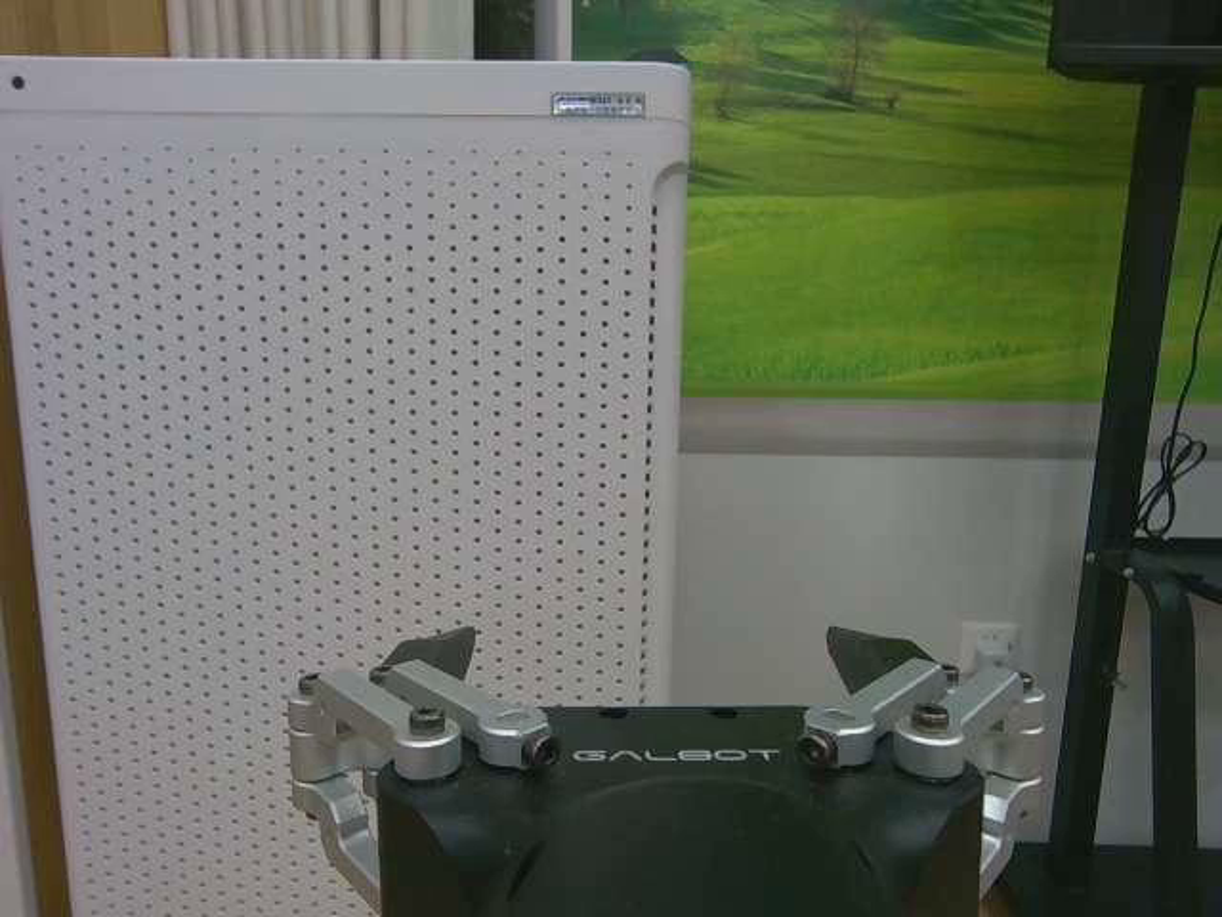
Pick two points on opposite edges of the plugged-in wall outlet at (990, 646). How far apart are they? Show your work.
Physical span ≈ 8.5 cm
Edge pixels: (961, 646), (1016, 646)
Span in the image = 1016 − 961 = 55 px
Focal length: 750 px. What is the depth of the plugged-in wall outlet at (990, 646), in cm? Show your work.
Distance = focal length × physical span / span in the image = 750 × 8.5 / 55 = 115.9 cm
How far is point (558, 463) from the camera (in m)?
0.609
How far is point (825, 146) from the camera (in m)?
1.053
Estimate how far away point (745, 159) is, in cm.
106.0
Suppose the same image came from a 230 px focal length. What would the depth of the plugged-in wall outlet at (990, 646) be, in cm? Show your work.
Distance = focal length × physical span / span in the image = 230 × 8.5 / 55 = 35.5 cm
